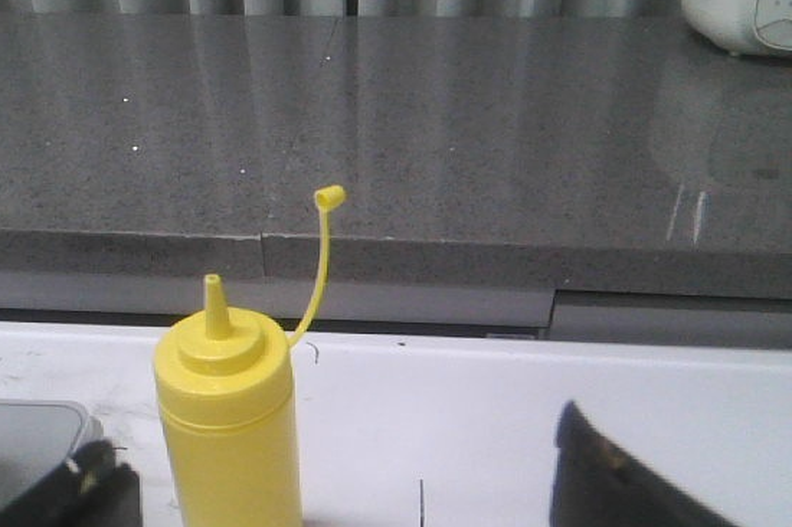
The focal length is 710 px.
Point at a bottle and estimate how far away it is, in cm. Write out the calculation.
Position in the image: (223, 367)
Opposite edges: (157, 385), (293, 401)
Apparent span = sqrt((293 - 157)^2 + (401 - 385)^2) = 137 px
Real span ≈ 6.0 cm
Distance = focal length * real span / apparent span = 710 * 6.0 / 137 = 31.1 cm
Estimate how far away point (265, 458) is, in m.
0.319
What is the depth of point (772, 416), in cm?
49.6
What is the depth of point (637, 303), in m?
0.545
